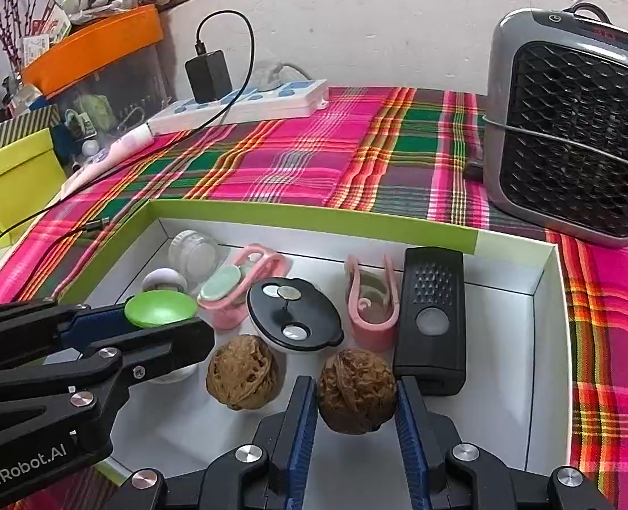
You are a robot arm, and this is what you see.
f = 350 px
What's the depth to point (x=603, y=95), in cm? 11.2 cm
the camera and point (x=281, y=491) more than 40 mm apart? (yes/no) yes
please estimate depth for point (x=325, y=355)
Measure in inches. 5.8 in
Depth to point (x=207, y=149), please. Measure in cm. 35.0 cm
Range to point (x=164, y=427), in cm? 13.4 cm
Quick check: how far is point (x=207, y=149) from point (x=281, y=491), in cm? 34.6 cm
